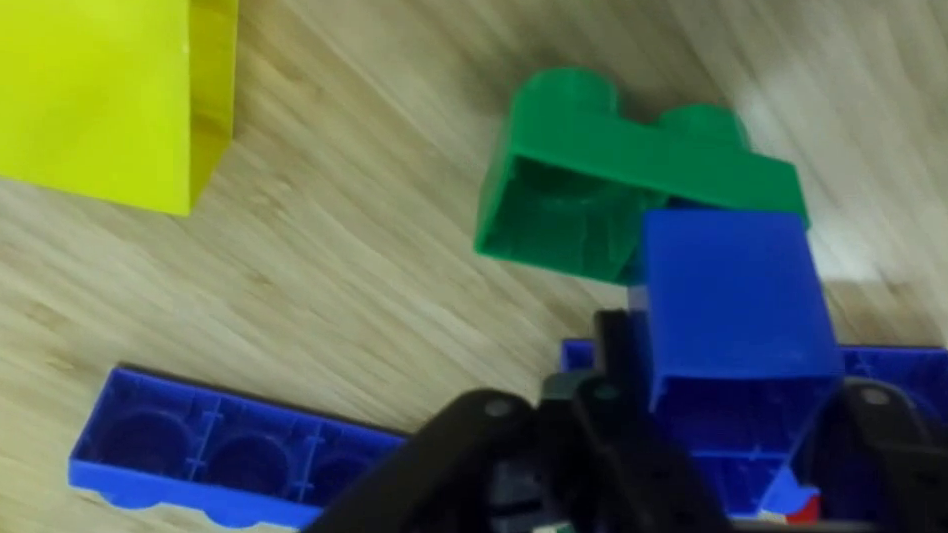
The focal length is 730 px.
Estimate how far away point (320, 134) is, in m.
0.178
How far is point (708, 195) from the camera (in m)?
0.149
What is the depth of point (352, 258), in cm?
20.5
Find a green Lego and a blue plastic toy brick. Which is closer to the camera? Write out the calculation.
Green Lego: at (588, 167), depth ≈ 14.5 cm
Blue plastic toy brick: at (184, 445), depth ≈ 22.8 cm
Compare the depths: 14.5 < 22.8
Closer to the camera: green Lego
